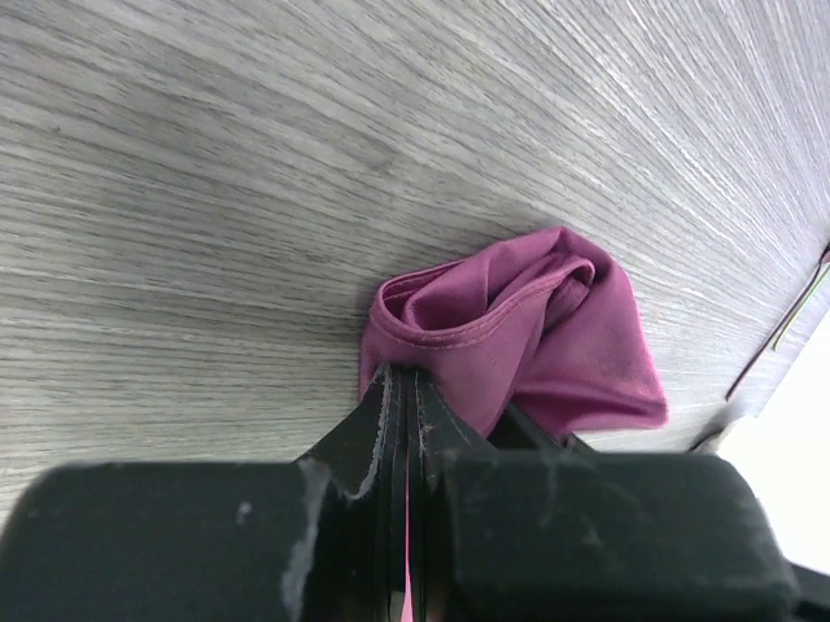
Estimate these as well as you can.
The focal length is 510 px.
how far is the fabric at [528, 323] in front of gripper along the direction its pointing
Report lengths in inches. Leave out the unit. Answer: 0.6
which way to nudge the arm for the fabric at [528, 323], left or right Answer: right
